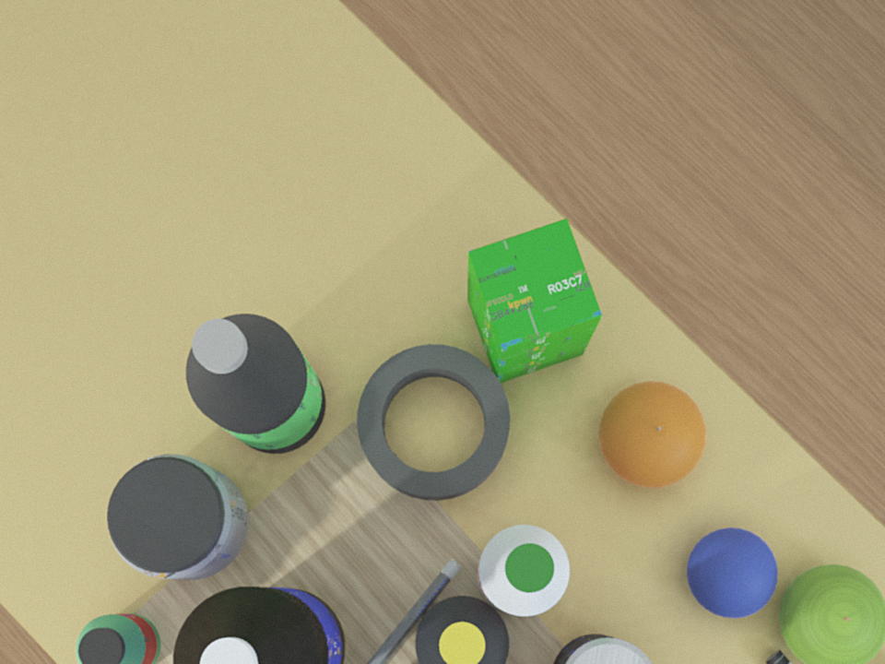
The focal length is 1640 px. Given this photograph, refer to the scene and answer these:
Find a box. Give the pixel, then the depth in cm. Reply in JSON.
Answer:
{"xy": [532, 300], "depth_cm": 107.3}

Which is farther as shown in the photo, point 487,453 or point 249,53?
point 249,53

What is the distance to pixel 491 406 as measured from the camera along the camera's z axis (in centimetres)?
119.4

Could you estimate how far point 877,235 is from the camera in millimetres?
1928

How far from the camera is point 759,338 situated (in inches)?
75.19

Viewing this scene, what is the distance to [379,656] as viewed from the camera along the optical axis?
47.44 inches

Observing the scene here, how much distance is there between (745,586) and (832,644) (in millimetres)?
72

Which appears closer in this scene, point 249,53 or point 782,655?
point 782,655

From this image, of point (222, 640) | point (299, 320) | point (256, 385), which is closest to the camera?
point (222, 640)

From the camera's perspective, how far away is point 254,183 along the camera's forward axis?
1273 millimetres

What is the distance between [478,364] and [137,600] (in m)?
0.31

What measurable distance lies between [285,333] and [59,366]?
271mm

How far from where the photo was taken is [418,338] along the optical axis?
125.2 centimetres

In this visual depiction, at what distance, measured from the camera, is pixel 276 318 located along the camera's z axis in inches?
49.45

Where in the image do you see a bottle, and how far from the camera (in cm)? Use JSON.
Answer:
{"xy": [523, 570], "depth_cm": 99.4}

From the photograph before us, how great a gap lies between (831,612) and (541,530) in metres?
0.23

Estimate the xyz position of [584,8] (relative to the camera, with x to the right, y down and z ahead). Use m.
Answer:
(0.171, -0.390, 1.977)

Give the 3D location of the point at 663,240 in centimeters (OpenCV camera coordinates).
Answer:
(26.1, -10.8, 193.0)

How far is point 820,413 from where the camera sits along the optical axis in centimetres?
189.5
